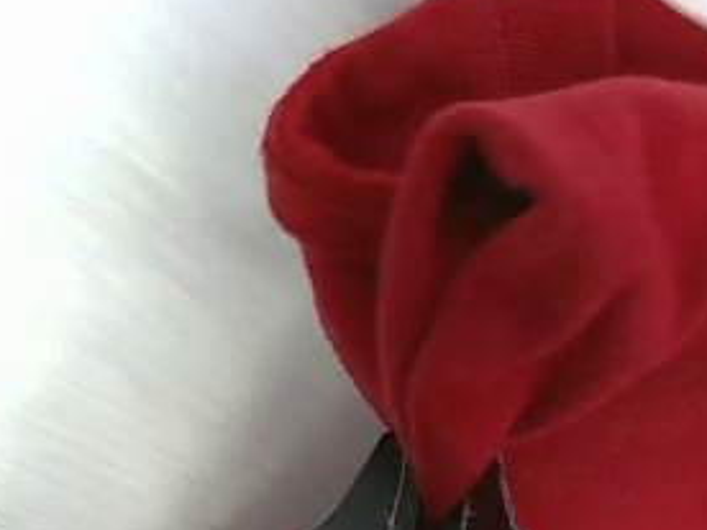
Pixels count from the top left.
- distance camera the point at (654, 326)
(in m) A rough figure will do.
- About 0.16 meters.
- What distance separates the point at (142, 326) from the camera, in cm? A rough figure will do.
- About 19 centimeters.
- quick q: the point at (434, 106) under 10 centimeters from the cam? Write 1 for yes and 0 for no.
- 0
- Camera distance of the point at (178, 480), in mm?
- About 206 millimeters.
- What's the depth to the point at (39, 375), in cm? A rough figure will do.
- About 19 centimeters.
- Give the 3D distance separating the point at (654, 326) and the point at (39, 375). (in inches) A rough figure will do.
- About 4 inches.
